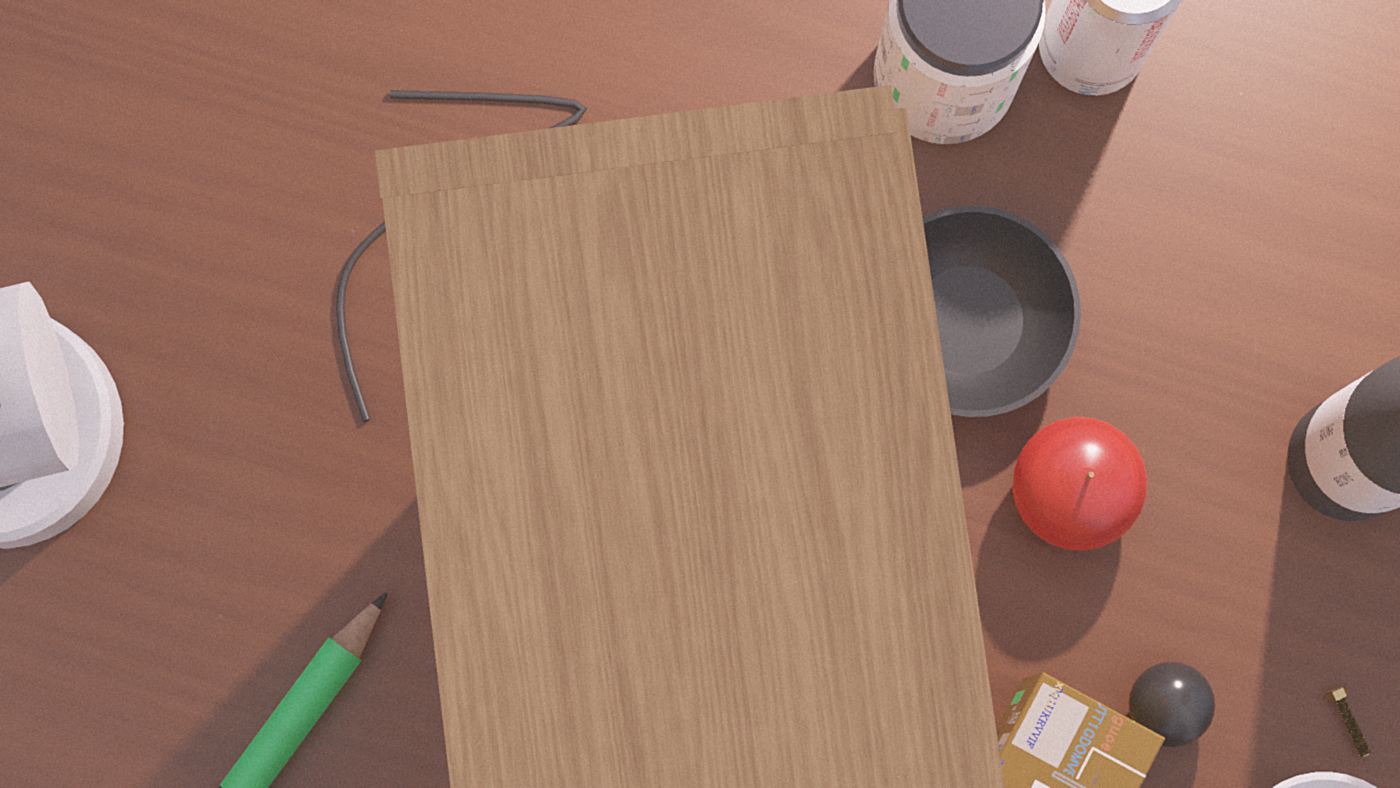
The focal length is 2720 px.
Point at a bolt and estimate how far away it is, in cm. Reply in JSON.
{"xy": [1348, 718], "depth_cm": 128.3}
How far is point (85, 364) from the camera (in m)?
1.278
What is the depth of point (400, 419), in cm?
131.0
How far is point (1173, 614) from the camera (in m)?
1.296
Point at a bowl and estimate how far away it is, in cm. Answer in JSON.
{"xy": [999, 308], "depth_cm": 131.3}
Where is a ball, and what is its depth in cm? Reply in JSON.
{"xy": [1173, 702], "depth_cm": 125.1}
